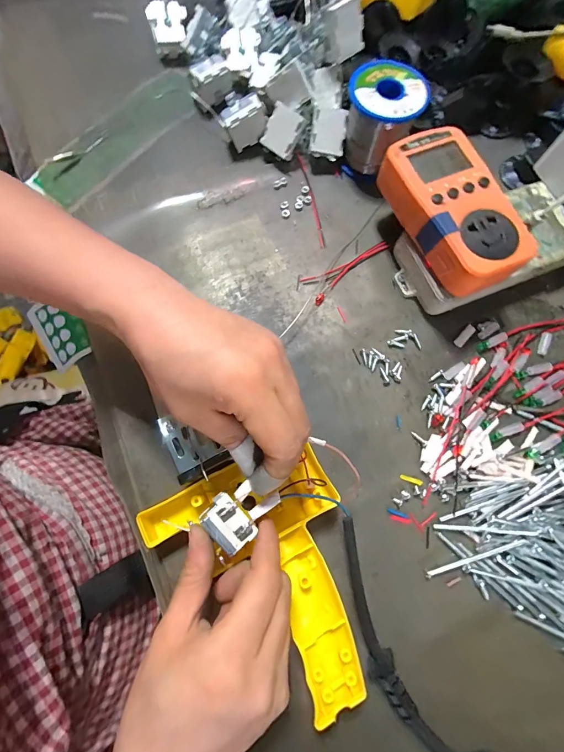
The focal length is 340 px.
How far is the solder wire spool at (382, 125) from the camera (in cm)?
30.7
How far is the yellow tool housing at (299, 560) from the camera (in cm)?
22.3
